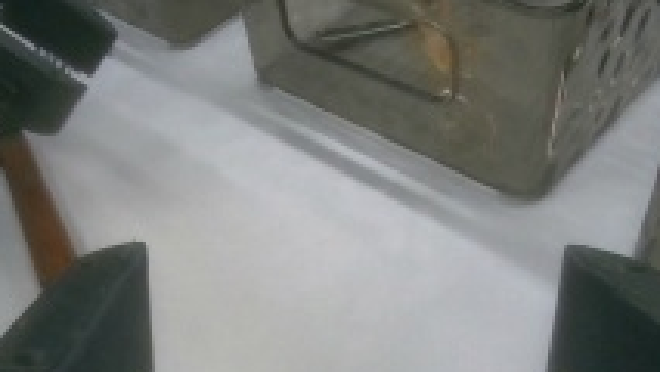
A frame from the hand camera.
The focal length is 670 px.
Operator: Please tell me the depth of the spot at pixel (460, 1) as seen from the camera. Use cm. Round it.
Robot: I'd say 21 cm.
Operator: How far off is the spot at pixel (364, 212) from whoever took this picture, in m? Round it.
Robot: Somewhere near 0.25 m.
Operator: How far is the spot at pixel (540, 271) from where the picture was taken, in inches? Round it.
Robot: Looks like 9 in.
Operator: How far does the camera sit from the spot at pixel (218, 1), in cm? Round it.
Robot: Roughly 36 cm from the viewpoint.
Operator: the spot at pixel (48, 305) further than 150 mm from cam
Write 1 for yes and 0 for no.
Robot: 0
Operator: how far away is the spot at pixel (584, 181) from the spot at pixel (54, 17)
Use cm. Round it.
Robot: Somewhere around 21 cm.
